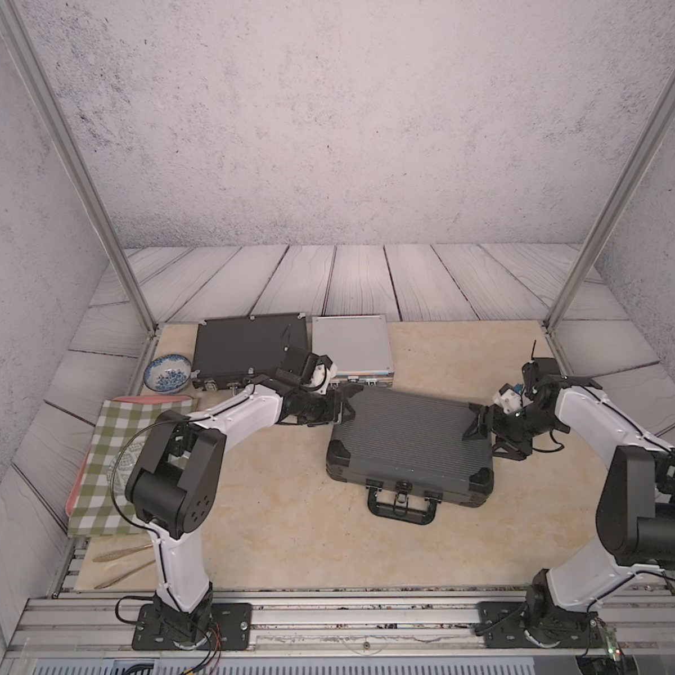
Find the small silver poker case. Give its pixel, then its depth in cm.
(361, 347), 109.8 cm
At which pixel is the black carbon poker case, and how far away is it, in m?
(242, 343), 1.121 m
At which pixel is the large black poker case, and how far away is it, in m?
(412, 453), 0.867 m
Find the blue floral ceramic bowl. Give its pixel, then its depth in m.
(169, 373), 1.104 m
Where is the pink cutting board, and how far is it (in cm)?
(160, 398), 105.9 cm
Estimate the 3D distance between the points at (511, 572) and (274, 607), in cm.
44.8
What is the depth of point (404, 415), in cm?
92.5
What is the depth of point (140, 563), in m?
0.815
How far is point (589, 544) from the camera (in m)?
0.559
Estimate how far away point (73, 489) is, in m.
0.900
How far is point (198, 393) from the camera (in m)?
1.079
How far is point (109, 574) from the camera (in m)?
0.807
